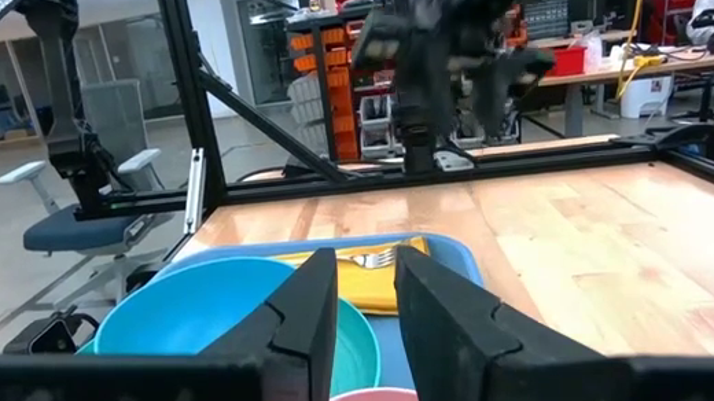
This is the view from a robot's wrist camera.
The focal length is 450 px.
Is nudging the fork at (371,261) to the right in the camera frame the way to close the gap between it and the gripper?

no

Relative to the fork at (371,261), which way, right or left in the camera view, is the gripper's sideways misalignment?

left

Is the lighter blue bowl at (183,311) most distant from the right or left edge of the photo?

right

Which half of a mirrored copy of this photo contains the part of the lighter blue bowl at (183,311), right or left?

right

